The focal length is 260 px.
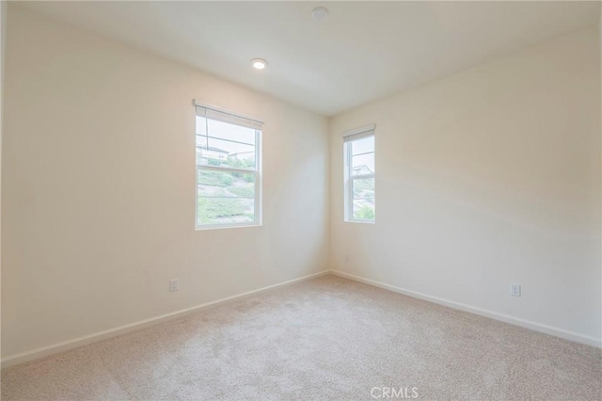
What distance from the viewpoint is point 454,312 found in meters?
2.72

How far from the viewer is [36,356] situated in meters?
1.93

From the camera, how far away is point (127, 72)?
2.35 m

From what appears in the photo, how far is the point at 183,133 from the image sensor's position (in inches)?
105

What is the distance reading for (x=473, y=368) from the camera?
181 centimetres

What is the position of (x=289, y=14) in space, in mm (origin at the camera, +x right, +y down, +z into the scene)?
(-89, -1406, 1991)

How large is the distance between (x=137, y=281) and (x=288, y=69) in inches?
99.8

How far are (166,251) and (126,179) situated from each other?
763 millimetres

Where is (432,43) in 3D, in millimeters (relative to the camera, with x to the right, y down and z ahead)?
(1165, -1391, 2336)

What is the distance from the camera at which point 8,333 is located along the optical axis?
1845 millimetres

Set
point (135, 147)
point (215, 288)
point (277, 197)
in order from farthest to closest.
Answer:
point (277, 197), point (215, 288), point (135, 147)

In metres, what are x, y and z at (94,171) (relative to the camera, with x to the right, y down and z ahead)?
(-1.71, -0.24, 2.18)

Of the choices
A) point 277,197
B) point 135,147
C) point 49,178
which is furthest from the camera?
point 277,197

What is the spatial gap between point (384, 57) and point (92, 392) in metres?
3.42

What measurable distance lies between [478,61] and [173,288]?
3764 millimetres

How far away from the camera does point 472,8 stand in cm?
193

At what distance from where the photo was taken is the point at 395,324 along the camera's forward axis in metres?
2.48

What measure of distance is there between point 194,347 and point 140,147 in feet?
5.89

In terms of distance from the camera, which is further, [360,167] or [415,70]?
[360,167]

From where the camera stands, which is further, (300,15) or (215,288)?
(215,288)

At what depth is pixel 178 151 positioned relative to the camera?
263 cm

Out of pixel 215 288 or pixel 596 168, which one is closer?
pixel 596 168

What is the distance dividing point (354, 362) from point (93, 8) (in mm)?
3198
